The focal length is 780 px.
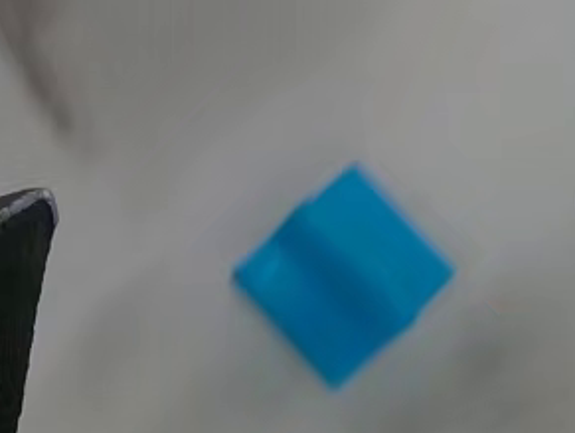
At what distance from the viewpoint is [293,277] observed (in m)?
0.158

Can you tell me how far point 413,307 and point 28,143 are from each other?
0.086 m

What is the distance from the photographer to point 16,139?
16.2cm

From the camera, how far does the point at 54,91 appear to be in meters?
0.165

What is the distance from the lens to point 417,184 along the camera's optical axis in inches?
6.61

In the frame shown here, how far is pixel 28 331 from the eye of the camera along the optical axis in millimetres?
94

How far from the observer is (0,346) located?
81 millimetres

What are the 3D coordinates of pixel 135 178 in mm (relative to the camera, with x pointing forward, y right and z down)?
(163, -32, -8)

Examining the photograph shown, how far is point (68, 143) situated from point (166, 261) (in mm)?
33

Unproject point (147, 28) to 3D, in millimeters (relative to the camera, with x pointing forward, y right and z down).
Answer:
(171, -32, -42)

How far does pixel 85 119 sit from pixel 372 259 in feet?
0.223

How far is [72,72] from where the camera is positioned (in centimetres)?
16.7

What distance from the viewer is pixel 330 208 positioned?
0.151m

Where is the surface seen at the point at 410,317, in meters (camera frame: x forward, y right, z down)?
(0.147, 0.022, 0.018)

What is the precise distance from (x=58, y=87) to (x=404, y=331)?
0.089 m

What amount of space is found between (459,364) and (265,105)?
67 millimetres

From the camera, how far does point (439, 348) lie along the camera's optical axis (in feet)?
0.518

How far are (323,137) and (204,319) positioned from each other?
0.046m
